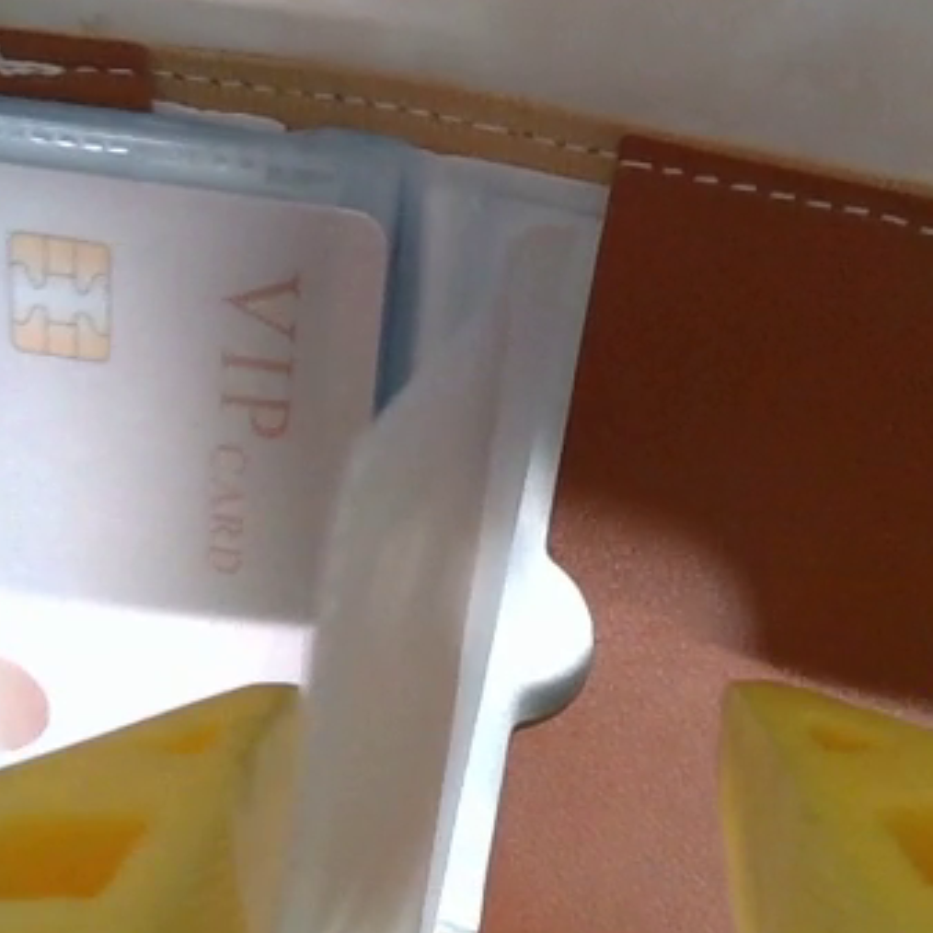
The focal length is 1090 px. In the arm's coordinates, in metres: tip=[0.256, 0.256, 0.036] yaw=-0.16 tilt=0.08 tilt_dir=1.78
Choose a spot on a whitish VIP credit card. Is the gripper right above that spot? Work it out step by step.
Whitish VIP credit card: pixel (42, 398)
Spot straight below the gripper: (518, 616)
Error right in the picture ≈ -0.046 m
Error up in the picture ≈ 0.023 m
Picture right, in the arm's axes = (cos(yaw), sin(yaw)) = (cos(-0.16), sin(-0.16)) = (0.987, -0.159)
Picture up, in the arm's axes = (-sin(yaw), cos(yaw)) = (0.159, 0.987)
Move = error right * picture right + error up * picture up = -0.046 * (0.987, -0.159) + 0.023 * (0.159, 0.987) = (-0.042, 0.030) m
Goal = tip + move = (0.256, 0.256) + (-0.042, 0.030) = (0.214, 0.286) m
Length of the move = sqrt((-0.042)^2 + 0.030^2) = 0.052 m
Lined up (within 0.02 m)? 0.052 >= 0.02, so no
